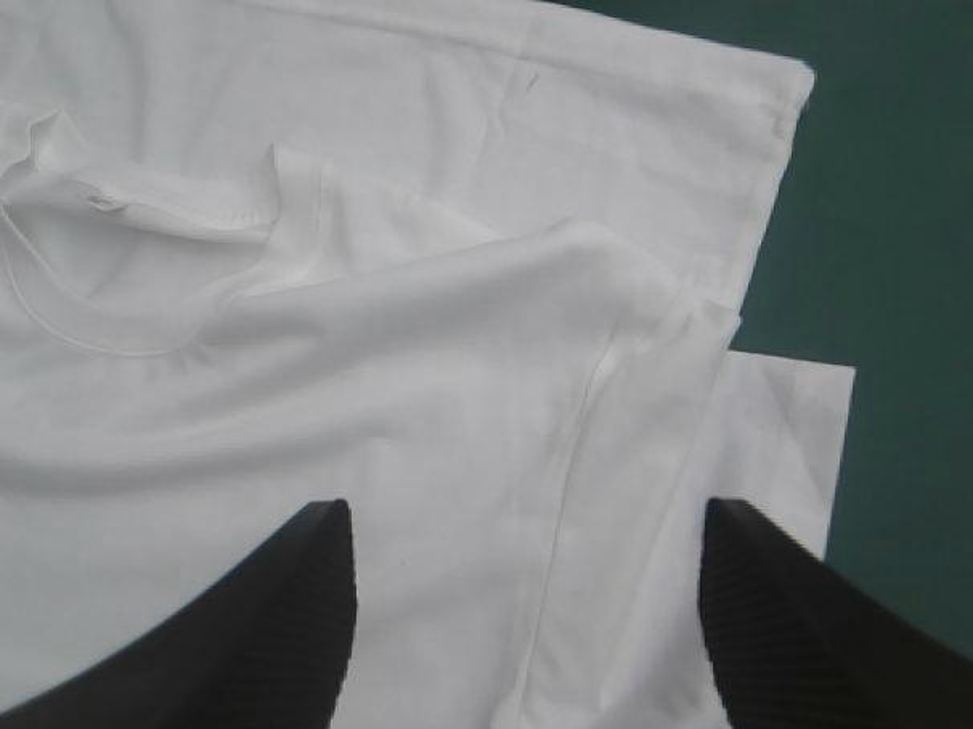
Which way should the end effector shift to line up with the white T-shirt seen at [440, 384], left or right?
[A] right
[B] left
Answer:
B
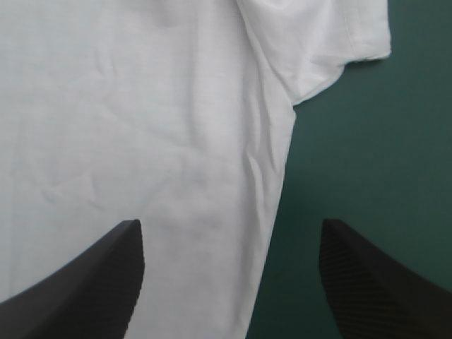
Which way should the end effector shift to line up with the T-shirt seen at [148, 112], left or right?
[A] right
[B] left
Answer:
B
